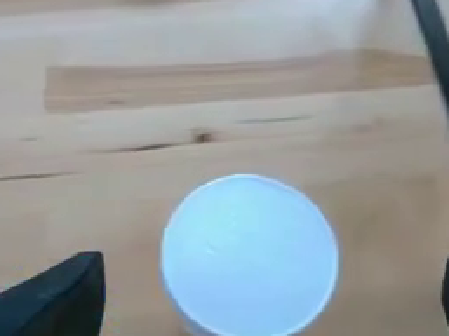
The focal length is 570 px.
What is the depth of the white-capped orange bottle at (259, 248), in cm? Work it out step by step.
Real span ≈ 4.7 cm
Endpoints: (183, 322), (310, 201)
Span in the image = √((310 − 183)² + (322 − 201)²) = 175 px
Distance from the camera = focal length × real span ÷ span in the image = 570 × 4.7 ÷ 175 = 15.3 cm
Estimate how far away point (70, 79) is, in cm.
24.8
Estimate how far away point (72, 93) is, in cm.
24.5
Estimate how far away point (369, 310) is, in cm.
20.8
